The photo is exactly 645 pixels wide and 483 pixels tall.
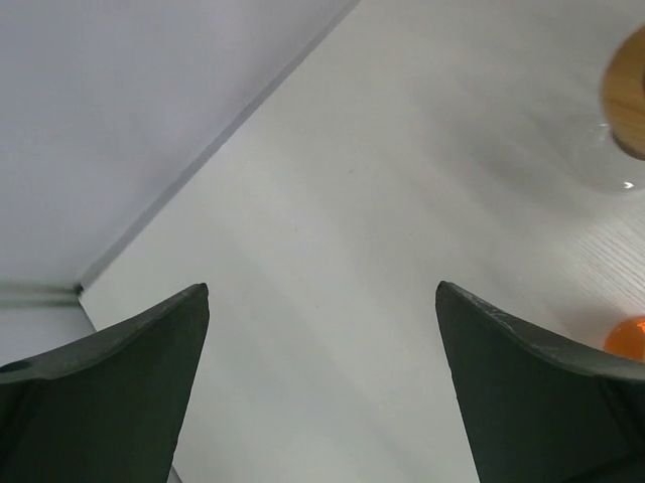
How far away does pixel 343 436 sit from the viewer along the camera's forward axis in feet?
1.527

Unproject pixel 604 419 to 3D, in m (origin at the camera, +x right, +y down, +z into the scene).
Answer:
(0.043, 0.027, 0.060)

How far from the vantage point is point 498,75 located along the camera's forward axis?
0.472 meters

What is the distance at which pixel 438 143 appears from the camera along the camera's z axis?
482 mm

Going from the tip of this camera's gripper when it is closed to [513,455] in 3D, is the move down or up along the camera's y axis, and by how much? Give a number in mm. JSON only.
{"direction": "down", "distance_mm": 31}

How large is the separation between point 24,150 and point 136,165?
13.4 centimetres

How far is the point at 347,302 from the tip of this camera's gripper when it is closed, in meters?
0.344

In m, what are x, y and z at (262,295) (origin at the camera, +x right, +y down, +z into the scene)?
(-0.085, 0.068, 0.525)

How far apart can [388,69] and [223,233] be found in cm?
31.6

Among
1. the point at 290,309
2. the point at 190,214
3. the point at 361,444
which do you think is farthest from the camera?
the point at 190,214

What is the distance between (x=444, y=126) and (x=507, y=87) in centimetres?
8.4

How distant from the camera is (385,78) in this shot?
517 mm

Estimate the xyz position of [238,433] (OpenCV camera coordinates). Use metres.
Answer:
(-0.114, 0.245, 0.507)

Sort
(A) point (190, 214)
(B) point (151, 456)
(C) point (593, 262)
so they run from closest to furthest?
(B) point (151, 456) → (C) point (593, 262) → (A) point (190, 214)

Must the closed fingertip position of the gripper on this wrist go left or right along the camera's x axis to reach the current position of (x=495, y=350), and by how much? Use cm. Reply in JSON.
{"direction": "right", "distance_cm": 4.5}

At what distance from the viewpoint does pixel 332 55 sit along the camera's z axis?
546mm

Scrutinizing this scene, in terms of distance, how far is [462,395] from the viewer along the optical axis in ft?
0.403

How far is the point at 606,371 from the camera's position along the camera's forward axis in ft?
0.223

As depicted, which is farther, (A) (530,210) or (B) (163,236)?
(B) (163,236)

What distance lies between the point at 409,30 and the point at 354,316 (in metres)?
0.380

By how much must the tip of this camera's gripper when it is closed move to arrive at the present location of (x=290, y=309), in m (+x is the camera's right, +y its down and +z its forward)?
(-0.044, 0.066, 0.360)

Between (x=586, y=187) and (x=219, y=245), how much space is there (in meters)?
0.458

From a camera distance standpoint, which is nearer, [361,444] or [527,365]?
[527,365]

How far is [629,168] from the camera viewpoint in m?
0.415

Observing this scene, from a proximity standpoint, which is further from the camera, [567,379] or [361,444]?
[361,444]

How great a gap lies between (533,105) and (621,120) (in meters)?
0.171

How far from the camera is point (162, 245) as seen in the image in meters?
0.587
